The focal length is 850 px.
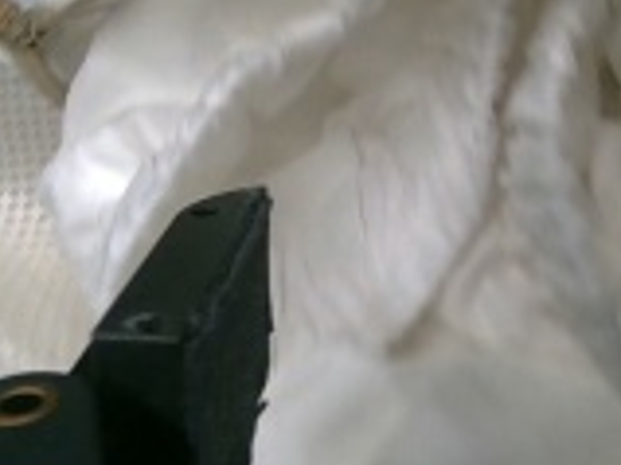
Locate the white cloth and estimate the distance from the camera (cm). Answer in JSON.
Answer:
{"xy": [439, 463], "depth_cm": 18.0}

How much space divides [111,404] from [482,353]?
0.428 feet

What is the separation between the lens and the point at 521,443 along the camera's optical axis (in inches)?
7.12

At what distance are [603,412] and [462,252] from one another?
0.153ft

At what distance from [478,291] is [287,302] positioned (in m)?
0.044

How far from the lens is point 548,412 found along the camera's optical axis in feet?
0.602

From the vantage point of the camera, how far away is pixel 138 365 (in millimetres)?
72

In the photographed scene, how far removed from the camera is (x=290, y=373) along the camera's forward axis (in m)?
0.192

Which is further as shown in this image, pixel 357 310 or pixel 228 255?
pixel 357 310

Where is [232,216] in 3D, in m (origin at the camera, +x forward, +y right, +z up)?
(0.095, -0.008, 0.002)

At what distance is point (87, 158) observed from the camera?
191 millimetres

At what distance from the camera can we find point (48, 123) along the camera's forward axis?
0.226m

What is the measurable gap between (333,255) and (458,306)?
0.101ft

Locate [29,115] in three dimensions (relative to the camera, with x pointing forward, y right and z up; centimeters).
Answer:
(22.6, -7.2, 3.1)

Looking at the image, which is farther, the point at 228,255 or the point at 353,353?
the point at 353,353

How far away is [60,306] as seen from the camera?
21.3cm

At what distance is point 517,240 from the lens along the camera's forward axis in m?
0.191
